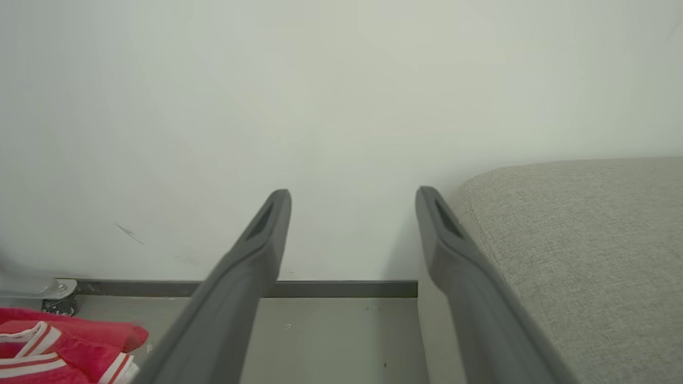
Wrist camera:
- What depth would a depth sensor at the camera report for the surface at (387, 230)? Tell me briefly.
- It's roughly 52.0 cm from the lens.
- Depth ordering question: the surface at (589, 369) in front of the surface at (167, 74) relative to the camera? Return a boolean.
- true
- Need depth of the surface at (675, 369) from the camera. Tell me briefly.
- Around 16.7 cm.
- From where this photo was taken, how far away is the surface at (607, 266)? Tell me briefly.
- Estimated at 22.6 cm.
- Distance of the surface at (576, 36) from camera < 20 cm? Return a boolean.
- false
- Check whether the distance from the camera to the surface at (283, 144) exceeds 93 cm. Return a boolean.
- false
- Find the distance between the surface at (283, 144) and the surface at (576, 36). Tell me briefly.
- About 35.7 cm.
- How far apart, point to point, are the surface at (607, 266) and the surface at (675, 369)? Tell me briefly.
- It comes to 7.4 cm.
